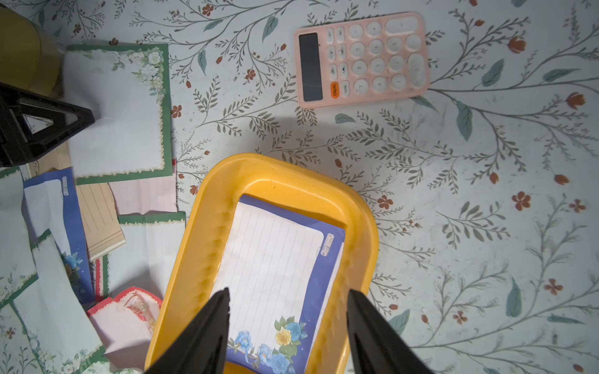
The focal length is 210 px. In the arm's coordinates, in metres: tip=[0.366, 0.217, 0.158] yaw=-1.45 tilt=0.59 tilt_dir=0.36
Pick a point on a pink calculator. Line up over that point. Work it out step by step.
Pink calculator: pixel (362, 60)
Spot straight below the gripper: (311, 248)
Error right in the picture: about 0.057 m
Error up in the picture: about 0.189 m
Picture right, in the arm's axes = (cos(yaw), sin(yaw)) = (cos(-1.45), sin(-1.45)) = (0.121, -0.993)
Picture up, in the arm's axes = (-sin(yaw), cos(yaw)) = (0.993, 0.121)
Move = error right * picture right + error up * picture up = 0.057 * (0.121, -0.993) + 0.189 * (0.993, 0.121) = (0.195, -0.034) m
New position = tip + move = (0.366, 0.217) + (0.195, -0.034) = (0.561, 0.183) m
Distance to move = sqrt(0.195^2 + (-0.034)^2) = 0.198 m
Lined up before the move (within 0.02 m)? 0.198 >= 0.02, so no
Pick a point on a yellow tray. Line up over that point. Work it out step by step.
Yellow tray: pixel (292, 187)
Spot straight below the gripper: (311, 248)
Error right in the picture: about -0.023 m
Error up in the picture: about 0.061 m
Picture right, in the arm's axes = (cos(yaw), sin(yaw)) = (cos(-1.45), sin(-1.45)) = (0.121, -0.993)
Picture up, in the arm's axes = (-sin(yaw), cos(yaw)) = (0.993, 0.121)
Move = error right * picture right + error up * picture up = -0.023 * (0.121, -0.993) + 0.061 * (0.993, 0.121) = (0.058, 0.030) m
New position = tip + move = (0.366, 0.217) + (0.058, 0.030) = (0.424, 0.247) m
Distance to move = sqrt(0.058^2 + 0.030^2) = 0.065 m
Lined up before the move (within 0.02 m)? 0.065 >= 0.02, so no
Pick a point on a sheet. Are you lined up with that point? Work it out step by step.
Sheet: pixel (121, 150)
Spot straight below the gripper: (311, 248)
Error right in the picture: about -0.257 m
Error up in the picture: about 0.111 m
Picture right, in the arm's axes = (cos(yaw), sin(yaw)) = (cos(-1.45), sin(-1.45)) = (0.121, -0.993)
Picture up, in the arm's axes = (-sin(yaw), cos(yaw)) = (0.993, 0.121)
Move = error right * picture right + error up * picture up = -0.257 * (0.121, -0.993) + 0.111 * (0.993, 0.121) = (0.079, 0.269) m
New position = tip + move = (0.366, 0.217) + (0.079, 0.269) = (0.445, 0.486) m
Distance to move = sqrt(0.079^2 + 0.269^2) = 0.280 m
Lined up (within 0.02 m)? 0.280 >= 0.02, so no
